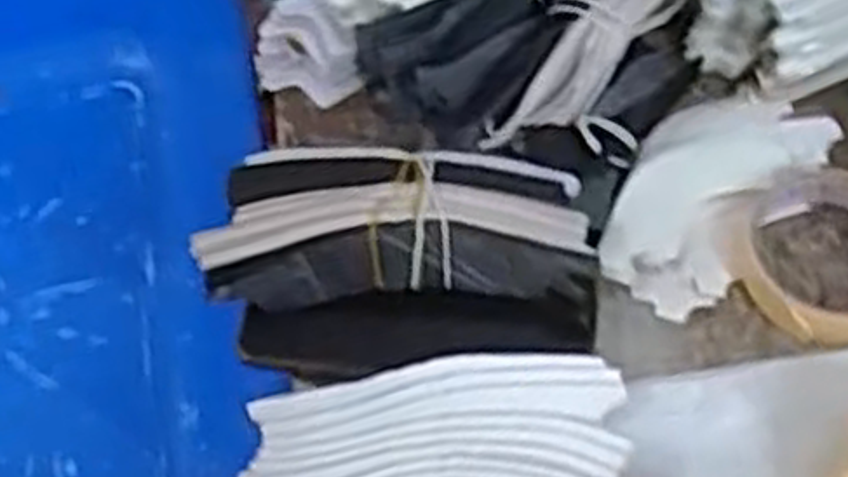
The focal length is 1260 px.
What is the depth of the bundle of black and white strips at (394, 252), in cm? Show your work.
Endpoints: (193, 260), (597, 260)
Real size ≈ 18.6 cm
Size in pixels = 597 − 193 = 404 px
Depth = focal length × real size / size in pixels = 1260 × 18.6 / 404 = 58.0 cm
